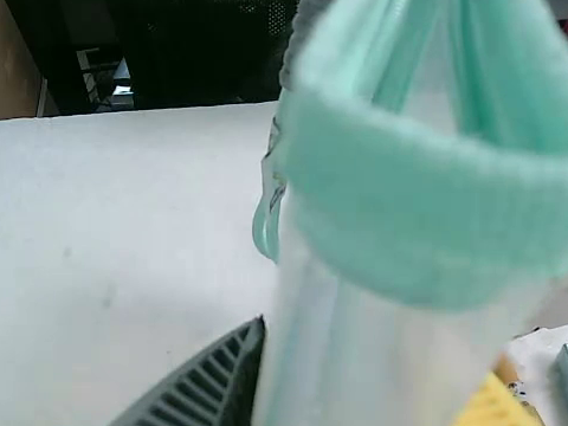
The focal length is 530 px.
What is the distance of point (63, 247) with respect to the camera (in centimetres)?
33.2

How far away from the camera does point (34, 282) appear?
0.31 m

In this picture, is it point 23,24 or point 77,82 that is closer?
point 23,24

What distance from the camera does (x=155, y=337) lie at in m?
0.28

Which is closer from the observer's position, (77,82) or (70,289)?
(70,289)

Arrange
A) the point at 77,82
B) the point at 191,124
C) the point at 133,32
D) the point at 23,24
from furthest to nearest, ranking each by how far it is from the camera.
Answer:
the point at 77,82
the point at 23,24
the point at 133,32
the point at 191,124

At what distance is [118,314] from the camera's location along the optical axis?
29.4cm

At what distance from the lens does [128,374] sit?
266 millimetres

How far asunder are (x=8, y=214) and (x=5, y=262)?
0.145 feet

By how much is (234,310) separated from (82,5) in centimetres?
149.3

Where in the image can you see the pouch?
[443, 195]

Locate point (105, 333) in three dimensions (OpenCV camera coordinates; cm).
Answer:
(-9.4, 6.4, 28.5)

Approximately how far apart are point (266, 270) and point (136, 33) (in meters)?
0.39

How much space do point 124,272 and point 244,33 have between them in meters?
0.35

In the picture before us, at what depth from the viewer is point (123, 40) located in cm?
60.5

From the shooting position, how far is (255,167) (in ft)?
1.29

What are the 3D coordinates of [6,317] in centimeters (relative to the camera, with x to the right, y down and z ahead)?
(-15.0, 5.7, 29.3)

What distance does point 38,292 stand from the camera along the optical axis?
30.6 centimetres
